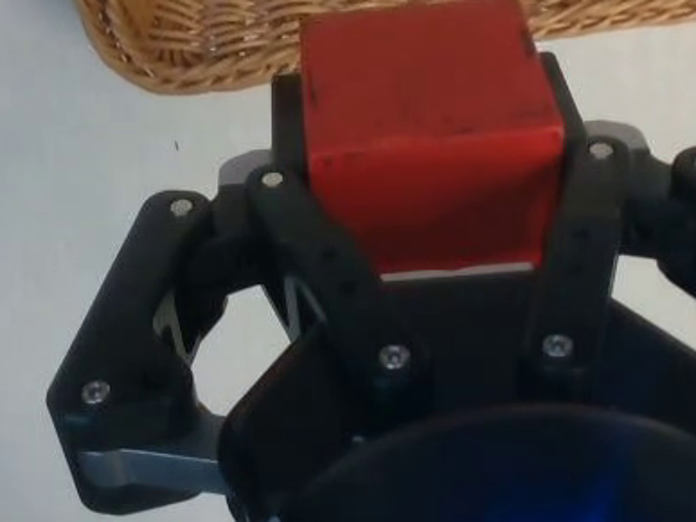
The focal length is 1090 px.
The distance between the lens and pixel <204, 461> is 150 mm.
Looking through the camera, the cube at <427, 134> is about 180 mm away.
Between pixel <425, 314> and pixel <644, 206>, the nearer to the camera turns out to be pixel <425, 314>.
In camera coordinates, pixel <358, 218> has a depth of 189 mm.
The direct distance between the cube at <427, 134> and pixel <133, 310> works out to 56 mm.
